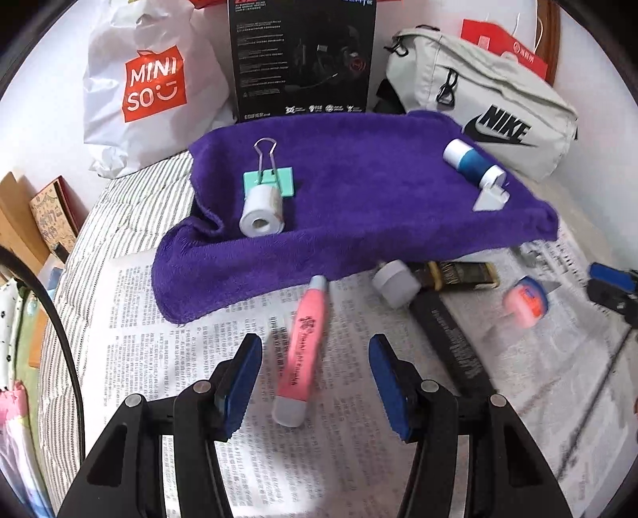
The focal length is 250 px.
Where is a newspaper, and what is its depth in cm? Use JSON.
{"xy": [342, 464], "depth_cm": 9.4}
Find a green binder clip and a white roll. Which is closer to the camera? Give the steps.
Green binder clip: pixel (275, 177), depth ≈ 19.2 cm
White roll: pixel (262, 216), depth ≈ 15.5 cm
Compare the depths: 15.5 < 19.2
Closer: white roll
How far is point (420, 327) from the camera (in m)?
0.140
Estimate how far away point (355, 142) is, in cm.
26.7
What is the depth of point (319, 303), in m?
0.139
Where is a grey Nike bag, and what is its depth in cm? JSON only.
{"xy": [428, 81], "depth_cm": 24.9}
